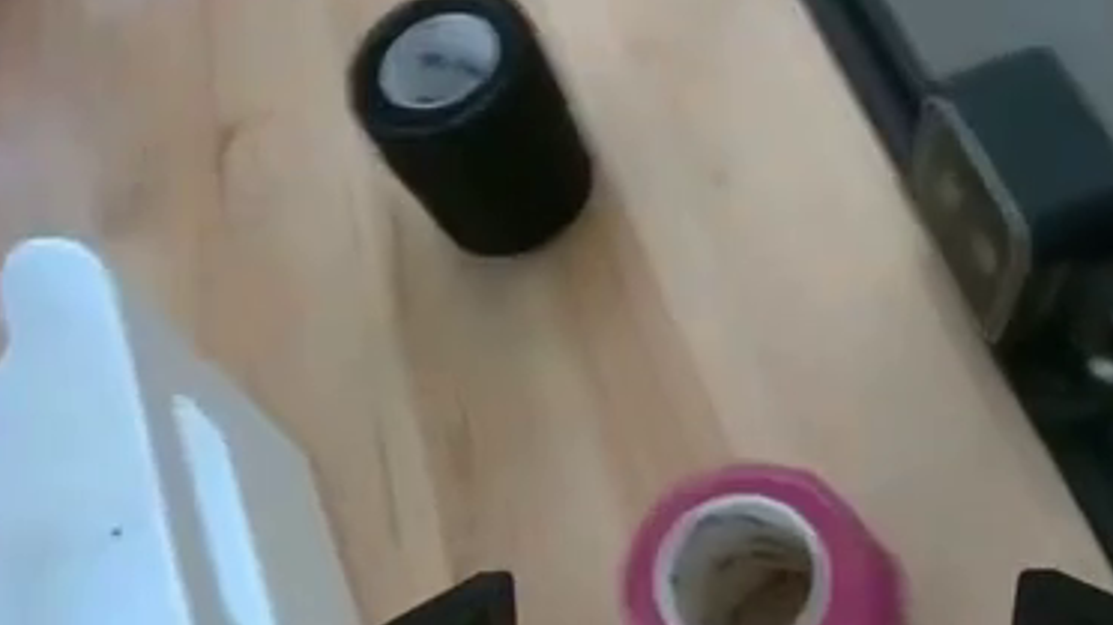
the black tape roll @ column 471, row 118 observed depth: 0.22 m
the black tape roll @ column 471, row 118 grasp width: 0.05 m
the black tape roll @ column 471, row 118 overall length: 0.07 m
